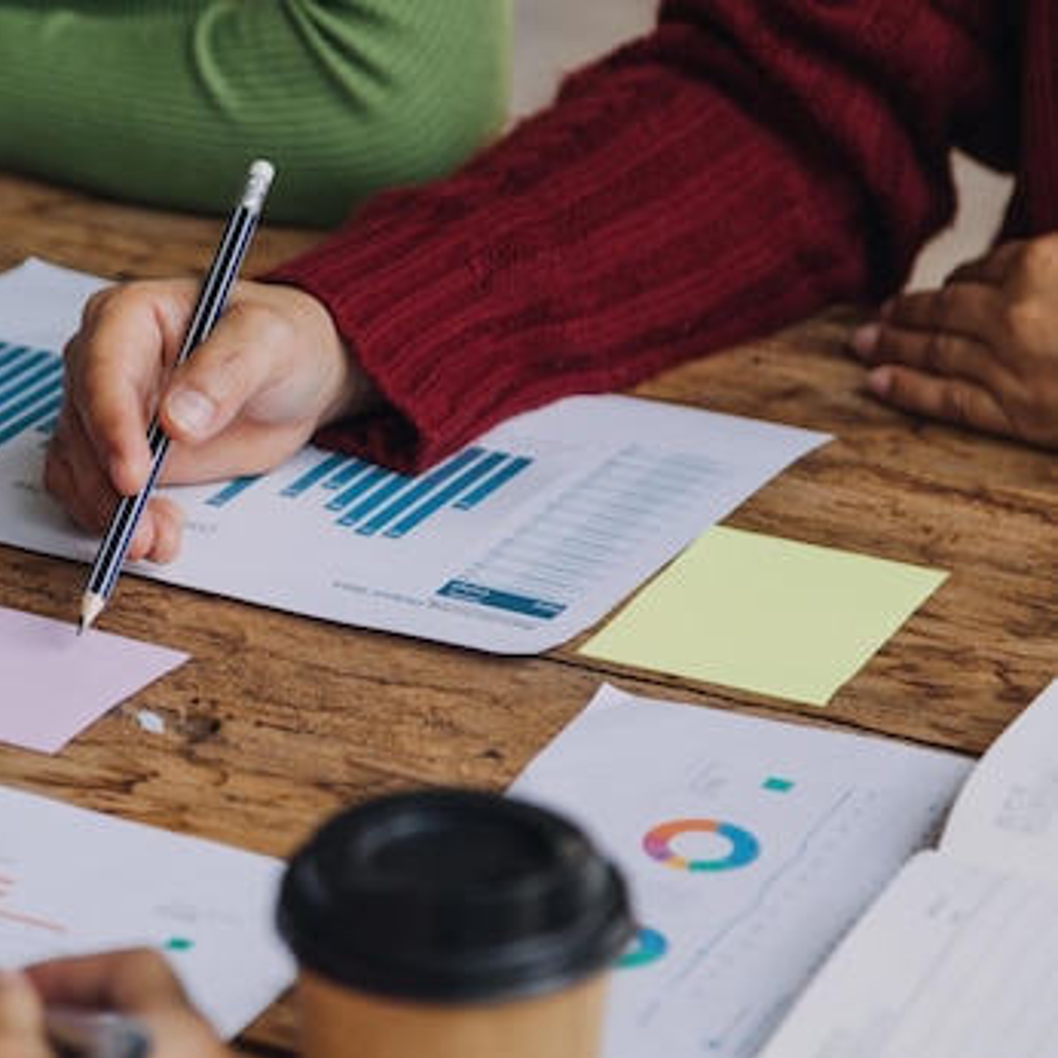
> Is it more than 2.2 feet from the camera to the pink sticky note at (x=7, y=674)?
Yes.
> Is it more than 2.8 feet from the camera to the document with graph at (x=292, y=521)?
Yes.
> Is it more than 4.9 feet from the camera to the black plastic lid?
No.
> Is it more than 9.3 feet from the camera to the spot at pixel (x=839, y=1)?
No.
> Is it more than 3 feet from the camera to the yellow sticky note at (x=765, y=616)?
Yes.
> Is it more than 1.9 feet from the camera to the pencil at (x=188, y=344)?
Yes.
